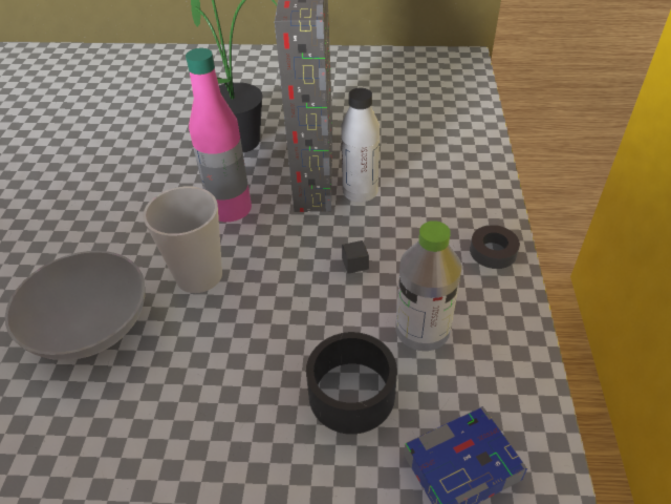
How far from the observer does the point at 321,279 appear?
757 mm

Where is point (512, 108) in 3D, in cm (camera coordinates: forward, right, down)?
(220.7, 64.7, -52.5)

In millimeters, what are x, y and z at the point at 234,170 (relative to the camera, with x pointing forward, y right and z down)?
(781, -129, -104)

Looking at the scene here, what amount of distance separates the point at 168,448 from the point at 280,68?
42.3cm

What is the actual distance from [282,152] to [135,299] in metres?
0.341

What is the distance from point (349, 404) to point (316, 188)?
33.0cm

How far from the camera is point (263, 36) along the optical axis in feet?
3.844

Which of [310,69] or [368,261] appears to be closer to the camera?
[310,69]

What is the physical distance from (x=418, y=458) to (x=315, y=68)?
16.91 inches

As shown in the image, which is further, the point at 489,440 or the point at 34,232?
the point at 34,232

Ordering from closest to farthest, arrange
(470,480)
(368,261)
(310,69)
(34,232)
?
1. (470,480)
2. (310,69)
3. (368,261)
4. (34,232)

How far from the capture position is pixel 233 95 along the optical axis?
901 mm

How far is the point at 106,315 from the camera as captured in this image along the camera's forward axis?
28.43 inches

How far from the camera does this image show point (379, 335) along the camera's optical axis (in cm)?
69.5

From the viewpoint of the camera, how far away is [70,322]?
0.716m

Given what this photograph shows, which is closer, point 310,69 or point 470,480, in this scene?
point 470,480

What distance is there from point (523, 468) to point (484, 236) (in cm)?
31.4

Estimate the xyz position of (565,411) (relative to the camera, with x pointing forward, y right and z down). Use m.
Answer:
(0.622, 0.238, 0.164)

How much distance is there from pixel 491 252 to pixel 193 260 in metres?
0.362

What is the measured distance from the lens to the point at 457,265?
2.003 feet

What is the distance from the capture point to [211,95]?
2.336 feet

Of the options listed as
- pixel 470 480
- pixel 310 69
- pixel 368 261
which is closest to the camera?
pixel 470 480

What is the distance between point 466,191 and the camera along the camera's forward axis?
0.866 m
